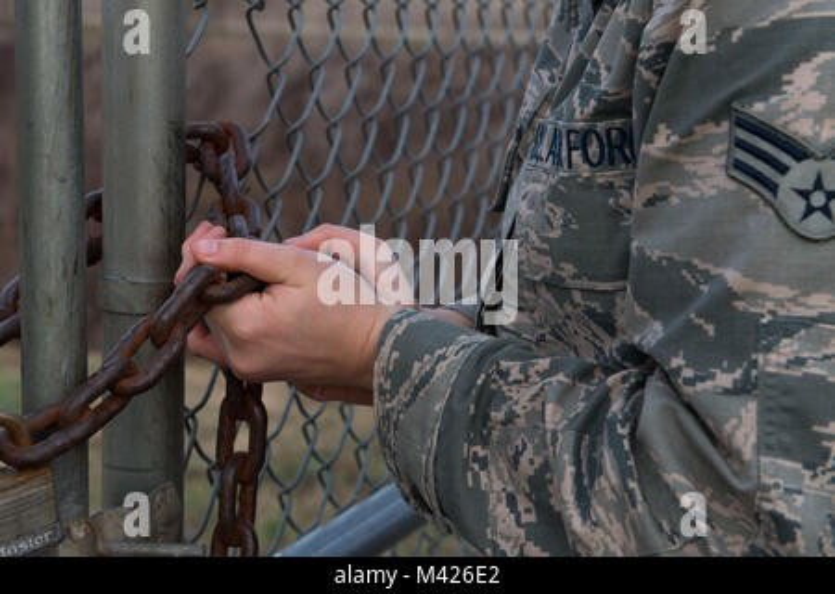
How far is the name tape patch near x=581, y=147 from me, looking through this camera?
125 centimeters

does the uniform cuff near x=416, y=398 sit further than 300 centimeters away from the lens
no

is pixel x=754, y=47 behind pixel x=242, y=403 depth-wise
no

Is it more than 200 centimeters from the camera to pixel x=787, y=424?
no

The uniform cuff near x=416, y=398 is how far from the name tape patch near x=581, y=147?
24 centimeters

